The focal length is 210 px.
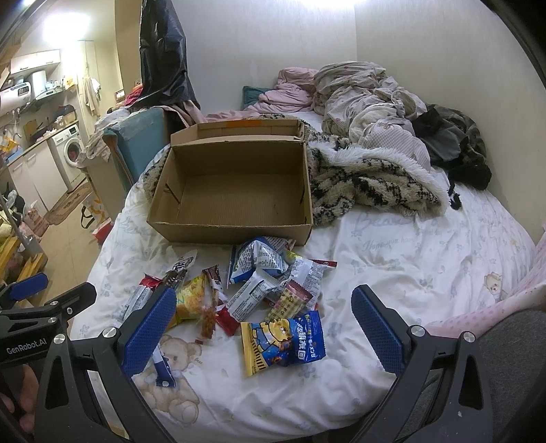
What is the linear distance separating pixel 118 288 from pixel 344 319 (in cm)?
39.0

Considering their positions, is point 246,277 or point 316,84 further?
point 316,84

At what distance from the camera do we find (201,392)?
0.604 ft

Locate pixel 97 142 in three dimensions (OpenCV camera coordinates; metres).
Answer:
(-0.814, -0.381, 0.684)

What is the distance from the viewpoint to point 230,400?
180mm

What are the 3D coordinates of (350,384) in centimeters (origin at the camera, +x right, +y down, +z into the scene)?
(9.7, 19.7, 18.7)

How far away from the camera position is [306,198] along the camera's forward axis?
36.5 cm

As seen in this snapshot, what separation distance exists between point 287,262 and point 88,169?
110.8 cm

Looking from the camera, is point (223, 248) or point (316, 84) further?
point (316, 84)

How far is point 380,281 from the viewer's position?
30.1 cm

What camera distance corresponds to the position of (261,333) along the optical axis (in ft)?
0.739

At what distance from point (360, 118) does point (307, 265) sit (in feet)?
2.048

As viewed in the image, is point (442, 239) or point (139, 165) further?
point (139, 165)

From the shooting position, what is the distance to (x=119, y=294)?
29.3cm

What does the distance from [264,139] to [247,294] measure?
0.287m

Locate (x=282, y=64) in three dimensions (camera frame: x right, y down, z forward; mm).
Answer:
(96, -1302, 1394)

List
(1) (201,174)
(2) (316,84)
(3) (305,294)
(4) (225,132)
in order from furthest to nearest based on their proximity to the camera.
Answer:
(2) (316,84)
(4) (225,132)
(1) (201,174)
(3) (305,294)

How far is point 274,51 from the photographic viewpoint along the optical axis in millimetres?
1322

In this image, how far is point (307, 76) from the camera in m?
1.342

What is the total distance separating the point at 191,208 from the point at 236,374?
1.142 feet

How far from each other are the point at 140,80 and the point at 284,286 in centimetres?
173.5

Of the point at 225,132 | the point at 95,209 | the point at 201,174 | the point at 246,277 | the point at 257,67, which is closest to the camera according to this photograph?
the point at 246,277

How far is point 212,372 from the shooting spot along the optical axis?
0.209m
